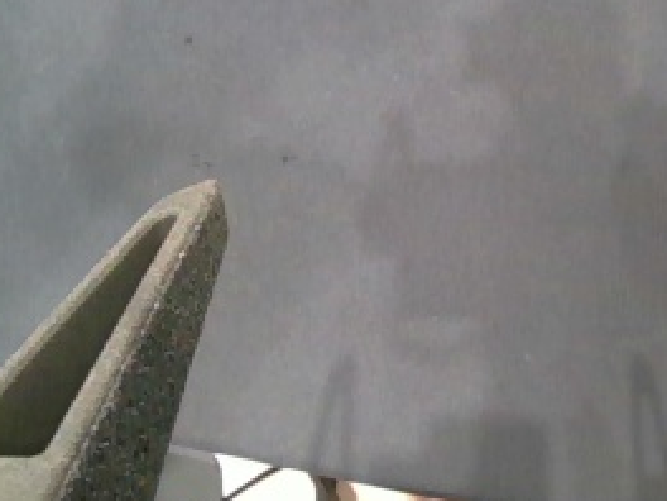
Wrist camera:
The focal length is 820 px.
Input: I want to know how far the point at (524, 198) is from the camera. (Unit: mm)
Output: approximately 287 mm
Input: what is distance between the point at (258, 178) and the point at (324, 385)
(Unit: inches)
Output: approximately 3.1 in
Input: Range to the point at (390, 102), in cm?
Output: approximately 30.0 cm
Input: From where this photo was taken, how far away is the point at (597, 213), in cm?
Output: approximately 28.2 cm
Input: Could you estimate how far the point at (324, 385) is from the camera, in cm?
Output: approximately 28.6 cm
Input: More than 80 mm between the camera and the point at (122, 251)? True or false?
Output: true
